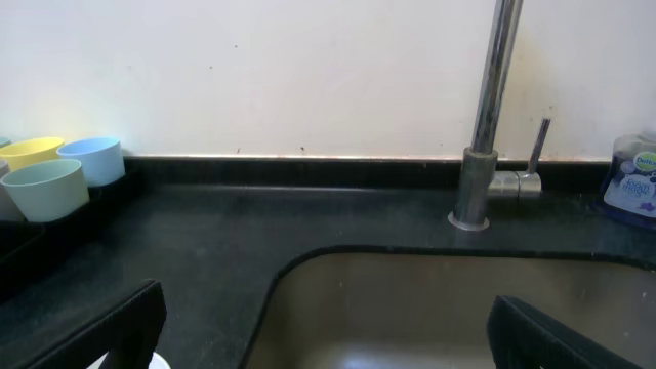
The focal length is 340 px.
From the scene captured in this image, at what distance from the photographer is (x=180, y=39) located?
17.63 inches

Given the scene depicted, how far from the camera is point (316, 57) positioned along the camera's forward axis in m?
0.442

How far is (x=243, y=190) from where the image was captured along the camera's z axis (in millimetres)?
519

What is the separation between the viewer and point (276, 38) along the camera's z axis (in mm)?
436

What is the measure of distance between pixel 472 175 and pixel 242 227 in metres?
0.283

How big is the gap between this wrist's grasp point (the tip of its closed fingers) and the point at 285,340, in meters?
0.216

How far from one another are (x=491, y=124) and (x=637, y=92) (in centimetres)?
24.6

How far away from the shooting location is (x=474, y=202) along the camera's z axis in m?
0.392

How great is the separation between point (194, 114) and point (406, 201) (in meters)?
0.333

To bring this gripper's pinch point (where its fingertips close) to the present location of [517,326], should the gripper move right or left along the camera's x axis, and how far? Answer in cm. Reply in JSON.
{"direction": "right", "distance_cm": 4.7}

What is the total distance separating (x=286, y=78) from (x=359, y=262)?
264mm

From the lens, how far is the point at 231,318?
30.0 cm

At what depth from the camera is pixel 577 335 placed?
70 millimetres

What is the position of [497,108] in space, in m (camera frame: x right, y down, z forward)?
(0.178, -0.083, 0.348)

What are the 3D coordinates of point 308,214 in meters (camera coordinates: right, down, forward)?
(-0.024, 0.036, 0.451)

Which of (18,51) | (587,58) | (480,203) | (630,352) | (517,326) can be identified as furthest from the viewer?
(18,51)

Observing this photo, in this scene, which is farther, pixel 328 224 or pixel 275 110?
pixel 275 110

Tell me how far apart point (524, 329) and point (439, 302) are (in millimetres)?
255

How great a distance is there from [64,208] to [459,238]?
1.522ft

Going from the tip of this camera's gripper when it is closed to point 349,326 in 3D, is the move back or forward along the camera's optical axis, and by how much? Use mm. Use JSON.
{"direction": "forward", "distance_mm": 200}

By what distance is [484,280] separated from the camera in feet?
1.117

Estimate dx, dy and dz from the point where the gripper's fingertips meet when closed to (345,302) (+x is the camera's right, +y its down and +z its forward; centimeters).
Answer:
(1.8, 7.5, 22.3)

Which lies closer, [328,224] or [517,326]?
[517,326]

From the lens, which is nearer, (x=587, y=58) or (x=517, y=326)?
(x=517, y=326)

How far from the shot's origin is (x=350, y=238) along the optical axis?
40.1 centimetres

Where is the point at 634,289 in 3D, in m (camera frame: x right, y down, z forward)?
(0.297, 0.098, 0.321)

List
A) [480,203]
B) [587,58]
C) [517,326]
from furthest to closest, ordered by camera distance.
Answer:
[587,58]
[480,203]
[517,326]
